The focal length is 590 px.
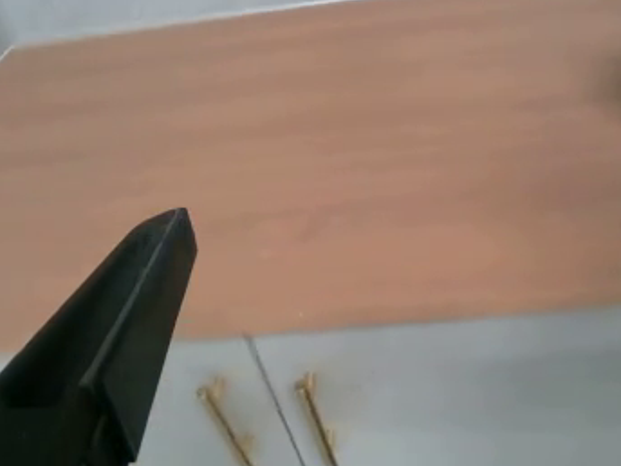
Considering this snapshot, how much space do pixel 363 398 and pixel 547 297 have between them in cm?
18.9

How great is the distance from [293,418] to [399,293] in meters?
0.184

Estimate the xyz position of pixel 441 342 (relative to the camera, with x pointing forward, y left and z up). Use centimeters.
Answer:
(43.2, -9.8, -8.2)

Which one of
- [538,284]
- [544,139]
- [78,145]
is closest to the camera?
[538,284]

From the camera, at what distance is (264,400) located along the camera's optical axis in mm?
509

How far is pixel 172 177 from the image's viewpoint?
59.4 centimetres

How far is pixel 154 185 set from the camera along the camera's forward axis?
1.930ft

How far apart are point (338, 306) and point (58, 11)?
0.728 metres

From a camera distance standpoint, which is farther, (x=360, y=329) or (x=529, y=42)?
(x=529, y=42)

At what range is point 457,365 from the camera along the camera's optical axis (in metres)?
0.465

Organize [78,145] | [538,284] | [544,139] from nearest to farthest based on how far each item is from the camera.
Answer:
[538,284] → [544,139] → [78,145]

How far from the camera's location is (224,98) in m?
0.700

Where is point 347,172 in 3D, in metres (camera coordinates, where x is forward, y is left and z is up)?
(0.548, -0.035, 0.056)

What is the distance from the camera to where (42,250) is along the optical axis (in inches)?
21.39

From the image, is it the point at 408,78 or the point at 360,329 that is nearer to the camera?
the point at 360,329

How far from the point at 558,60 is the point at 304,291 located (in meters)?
0.422

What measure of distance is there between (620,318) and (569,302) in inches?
1.66

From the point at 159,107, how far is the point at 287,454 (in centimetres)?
41.8

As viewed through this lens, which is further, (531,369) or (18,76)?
(18,76)

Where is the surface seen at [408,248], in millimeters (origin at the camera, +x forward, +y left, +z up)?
(460, -78, -12)

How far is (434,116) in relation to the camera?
23.43 inches

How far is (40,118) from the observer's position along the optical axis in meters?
0.743

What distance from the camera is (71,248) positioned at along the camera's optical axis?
0.538m
